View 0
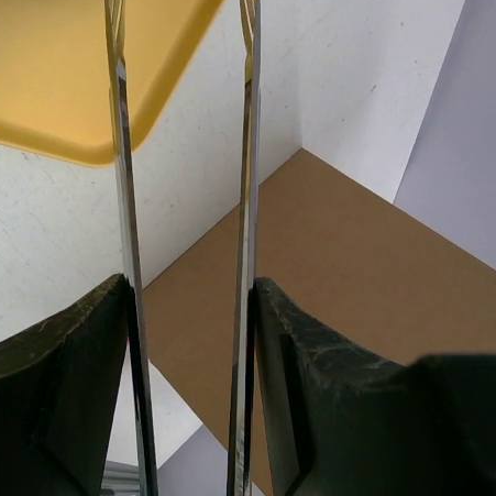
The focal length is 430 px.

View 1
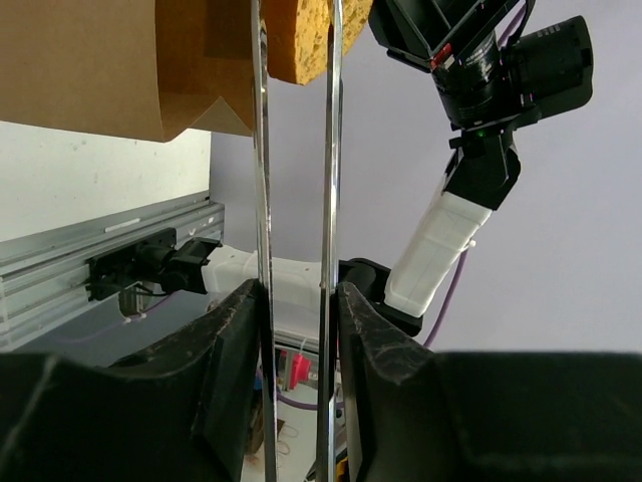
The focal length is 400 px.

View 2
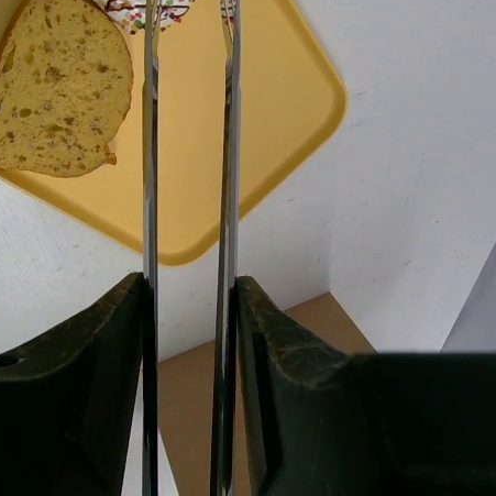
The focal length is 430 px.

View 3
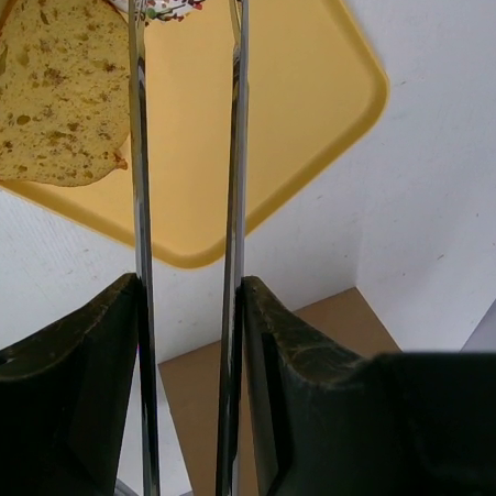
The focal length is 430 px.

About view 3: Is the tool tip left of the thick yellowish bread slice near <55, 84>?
No.

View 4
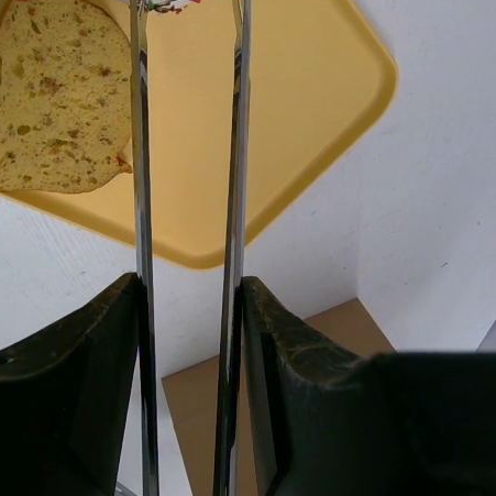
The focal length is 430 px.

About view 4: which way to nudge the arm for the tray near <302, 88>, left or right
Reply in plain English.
Horizontally, the tray near <302, 88> is offset from the gripper to the right.

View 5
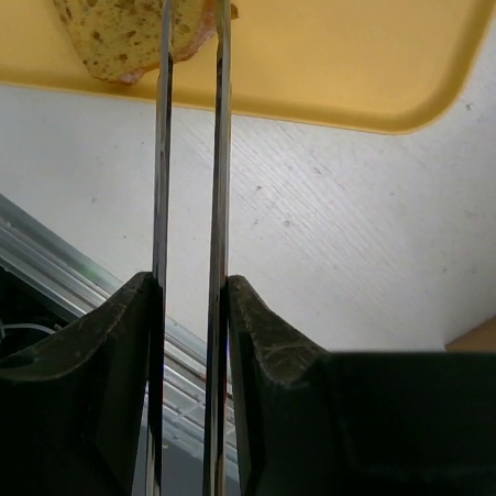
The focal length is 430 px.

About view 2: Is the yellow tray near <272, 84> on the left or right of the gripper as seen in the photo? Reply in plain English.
The side of the gripper that the yellow tray near <272, 84> is on is the right.

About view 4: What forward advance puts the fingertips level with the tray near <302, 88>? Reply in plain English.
The approach depth from the fingertips to the tray near <302, 88> is about 18.8cm.

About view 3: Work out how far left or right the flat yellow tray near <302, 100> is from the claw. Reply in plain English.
Centering the tool tip on the flat yellow tray near <302, 100> calls for a sideways translation of 7.4cm right.

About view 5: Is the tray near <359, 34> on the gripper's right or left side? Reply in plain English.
The tray near <359, 34> is positioned to the gripper's right.

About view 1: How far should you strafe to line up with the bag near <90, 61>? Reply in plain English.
For the fingers to line up with the bag near <90, 61>, the hand should shift 10.5cm left.

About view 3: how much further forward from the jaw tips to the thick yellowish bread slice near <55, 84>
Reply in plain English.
The axial distance from the jaws to the thick yellowish bread slice near <55, 84> is 11.9cm.

